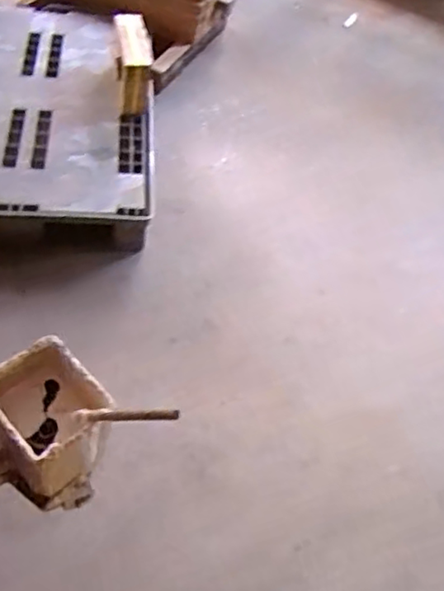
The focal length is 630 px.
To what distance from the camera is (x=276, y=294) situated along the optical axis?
6.358 feet

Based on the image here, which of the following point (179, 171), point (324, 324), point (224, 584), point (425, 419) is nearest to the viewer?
point (224, 584)

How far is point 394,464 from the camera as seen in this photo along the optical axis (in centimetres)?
160.2

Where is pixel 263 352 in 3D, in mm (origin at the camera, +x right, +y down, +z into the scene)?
(115, 156, 1800)

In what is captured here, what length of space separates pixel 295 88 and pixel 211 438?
175.9 cm

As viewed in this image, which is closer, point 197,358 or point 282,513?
point 282,513

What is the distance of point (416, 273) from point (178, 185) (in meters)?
0.85

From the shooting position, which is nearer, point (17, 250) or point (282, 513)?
point (282, 513)

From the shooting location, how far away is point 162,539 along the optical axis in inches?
58.36

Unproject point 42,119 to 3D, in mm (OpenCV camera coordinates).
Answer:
(-672, -664, 2260)

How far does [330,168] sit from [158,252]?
788 mm

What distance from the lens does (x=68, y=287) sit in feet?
6.39

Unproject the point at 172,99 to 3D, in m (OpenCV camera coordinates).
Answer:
(-0.219, -0.864, 2.675)

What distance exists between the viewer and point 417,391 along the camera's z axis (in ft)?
5.67

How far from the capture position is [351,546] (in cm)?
148.9

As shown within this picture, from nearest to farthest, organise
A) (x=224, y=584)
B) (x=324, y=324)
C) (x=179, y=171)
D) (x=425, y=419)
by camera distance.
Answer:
1. (x=224, y=584)
2. (x=425, y=419)
3. (x=324, y=324)
4. (x=179, y=171)

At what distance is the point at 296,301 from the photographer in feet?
6.32

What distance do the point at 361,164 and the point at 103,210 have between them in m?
1.03

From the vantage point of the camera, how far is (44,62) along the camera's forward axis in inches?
101.07

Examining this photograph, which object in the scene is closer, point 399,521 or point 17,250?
point 399,521

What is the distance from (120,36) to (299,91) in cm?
82.6

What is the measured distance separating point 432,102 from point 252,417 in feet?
5.74

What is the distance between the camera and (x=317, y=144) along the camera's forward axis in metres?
2.45
